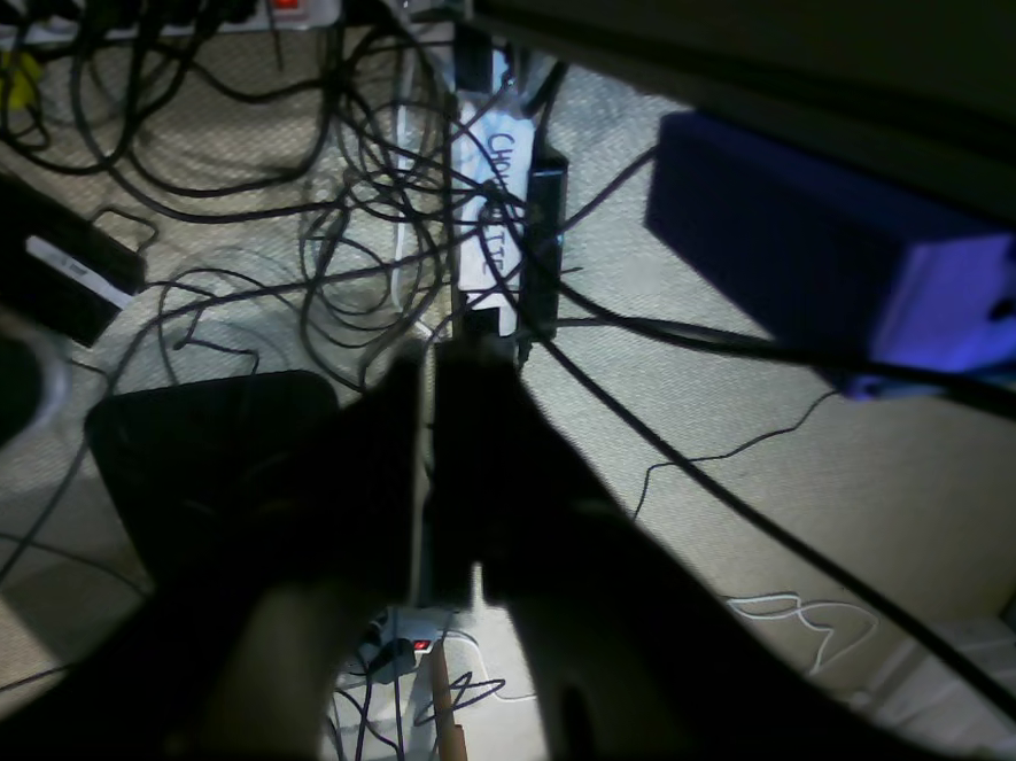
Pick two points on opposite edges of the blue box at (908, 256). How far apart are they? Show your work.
Real span ≈ 3.6 cm
Edge pixels: (871, 357), (930, 199)
Span in the image = √((930 - 871)² + (357 - 199)²) = 169 px
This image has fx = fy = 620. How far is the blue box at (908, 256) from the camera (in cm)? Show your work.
Distance = focal length · real span / span in the image = 620 · 3.6 / 169 = 13.2 cm
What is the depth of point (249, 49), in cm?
57.2
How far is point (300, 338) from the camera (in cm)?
74.7
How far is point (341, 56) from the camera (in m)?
0.582
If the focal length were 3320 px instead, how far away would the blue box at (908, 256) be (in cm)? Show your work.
Distance = focal length · real span / span in the image = 3320 · 3.6 / 169 = 70.7 cm
